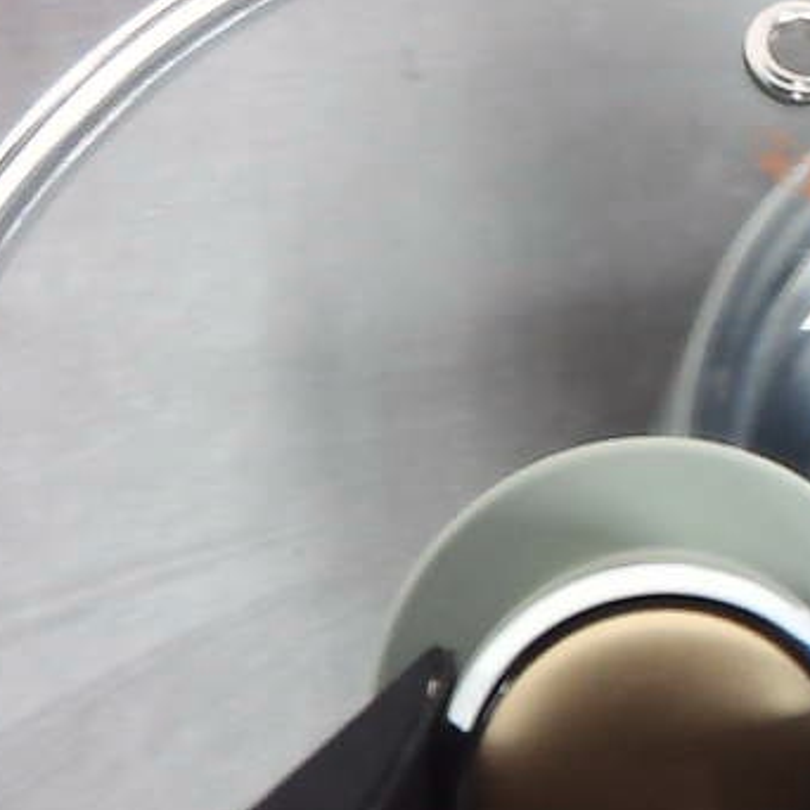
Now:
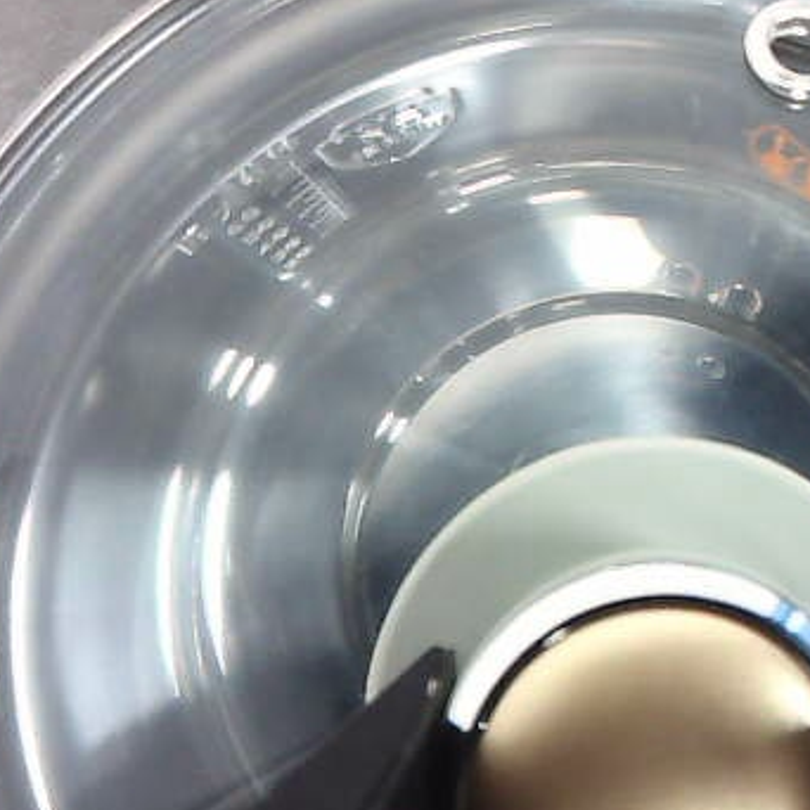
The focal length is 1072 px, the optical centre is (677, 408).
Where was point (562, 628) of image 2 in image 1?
moved
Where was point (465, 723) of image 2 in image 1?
moved
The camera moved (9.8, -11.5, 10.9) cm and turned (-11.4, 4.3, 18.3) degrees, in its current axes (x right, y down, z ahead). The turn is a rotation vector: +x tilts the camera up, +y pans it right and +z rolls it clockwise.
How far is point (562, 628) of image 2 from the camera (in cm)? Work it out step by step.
In image 1: it moved, so can't triangulate
Depth ~ 10.7 cm
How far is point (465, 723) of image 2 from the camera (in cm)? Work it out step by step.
In image 1: it moved, so can't triangulate
Depth ~ 10.7 cm
